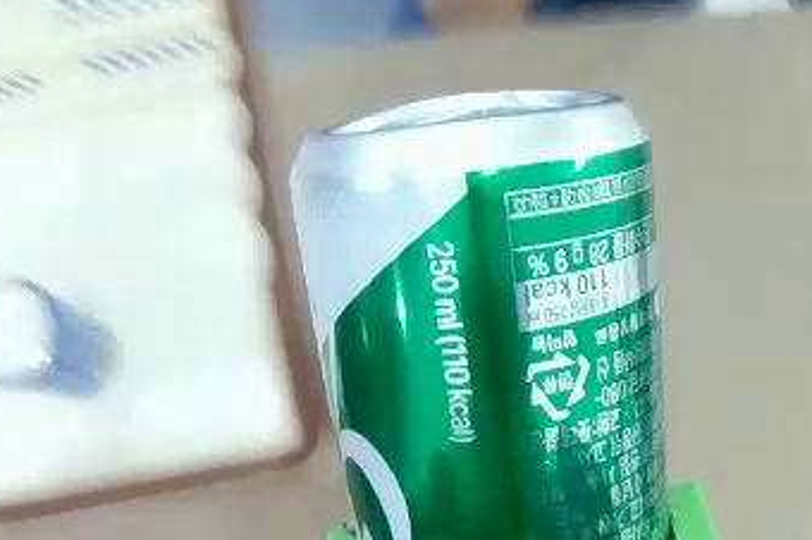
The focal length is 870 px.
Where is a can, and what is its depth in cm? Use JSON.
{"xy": [476, 228], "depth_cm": 10.2}
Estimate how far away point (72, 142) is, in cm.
49.2
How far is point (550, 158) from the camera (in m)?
0.103
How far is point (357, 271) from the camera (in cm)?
10.8
